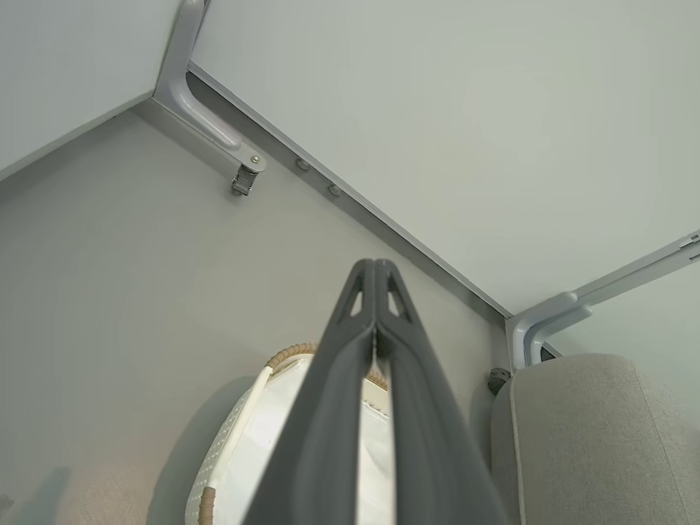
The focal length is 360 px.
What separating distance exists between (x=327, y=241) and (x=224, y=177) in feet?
0.769

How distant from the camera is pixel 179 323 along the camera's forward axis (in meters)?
0.503

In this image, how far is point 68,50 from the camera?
351mm

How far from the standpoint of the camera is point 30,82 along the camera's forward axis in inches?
13.24

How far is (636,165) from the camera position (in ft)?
1.925

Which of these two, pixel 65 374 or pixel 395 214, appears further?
pixel 395 214

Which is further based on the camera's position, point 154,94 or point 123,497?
point 154,94

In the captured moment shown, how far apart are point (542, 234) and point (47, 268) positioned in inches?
32.67

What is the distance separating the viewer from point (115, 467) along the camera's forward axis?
1.282 ft

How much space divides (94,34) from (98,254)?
0.874 feet

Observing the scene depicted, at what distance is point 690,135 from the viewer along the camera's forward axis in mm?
531

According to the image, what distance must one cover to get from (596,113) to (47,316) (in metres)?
0.824

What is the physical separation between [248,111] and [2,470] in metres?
0.630

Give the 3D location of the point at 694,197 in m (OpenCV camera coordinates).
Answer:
(0.628, -0.118, 0.598)

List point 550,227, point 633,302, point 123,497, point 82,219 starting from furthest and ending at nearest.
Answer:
point 633,302 > point 550,227 > point 82,219 > point 123,497

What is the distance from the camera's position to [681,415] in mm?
509

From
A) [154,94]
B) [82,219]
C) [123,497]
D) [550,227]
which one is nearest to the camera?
[123,497]

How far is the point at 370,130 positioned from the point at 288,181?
21.6cm

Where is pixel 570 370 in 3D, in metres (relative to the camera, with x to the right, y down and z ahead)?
(0.392, 0.192, 0.615)

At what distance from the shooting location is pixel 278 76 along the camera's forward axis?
0.633 metres

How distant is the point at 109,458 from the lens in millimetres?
392

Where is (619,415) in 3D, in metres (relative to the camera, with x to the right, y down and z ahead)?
(0.405, 0.231, 0.513)
